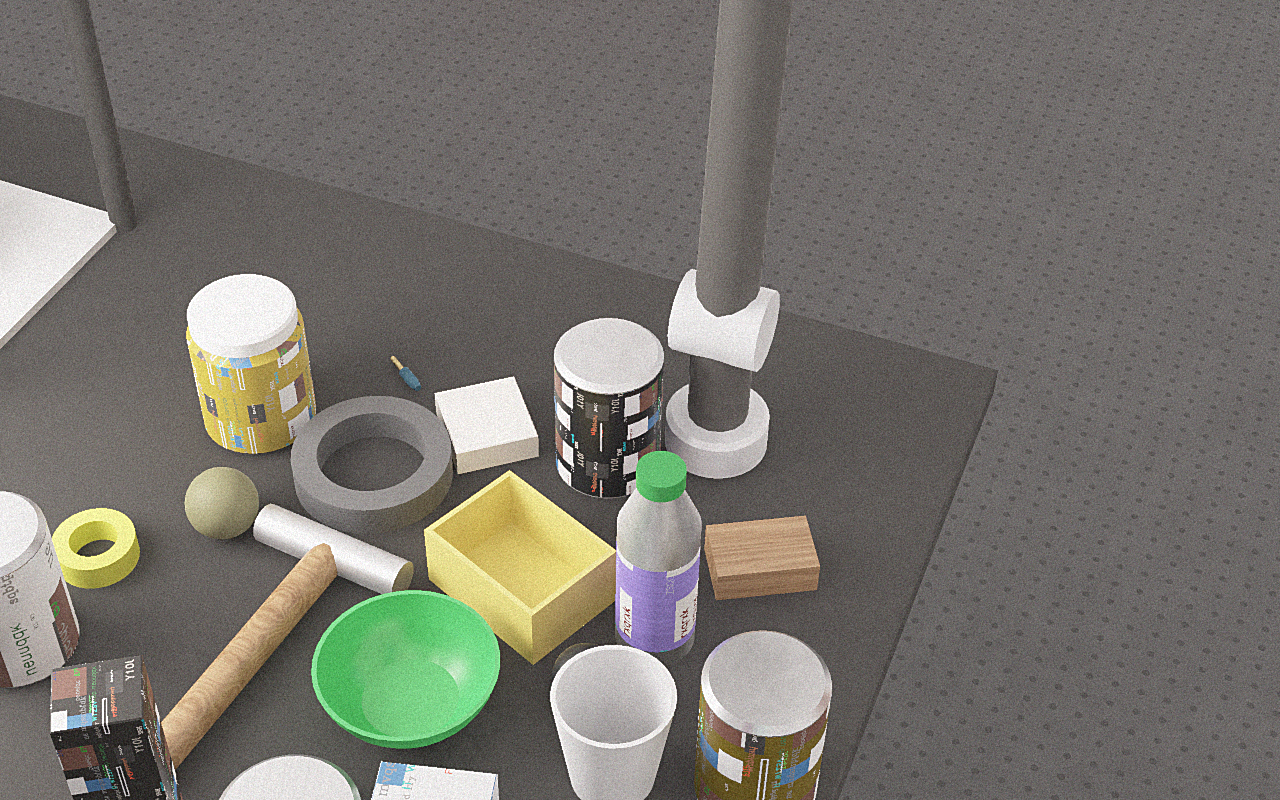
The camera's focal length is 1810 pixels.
Depth estimate for the can at [606, 404], please.
A. 1.19 metres
B. 0.63 metres
C. 0.34 metres
A
Determine whether the bowl at [406, 668] is positioned at a distance of less than 0.5 metres from the camera.
A. No
B. Yes
A
Any idea how far the bowl at [406, 668] is from the plug at [407, 375]?
A. 0.14 metres
B. 0.27 metres
B
Tell me the distance from the viewpoint to the plug at [407, 375].
A. 1.99 metres
B. 0.90 metres
C. 1.34 metres
C
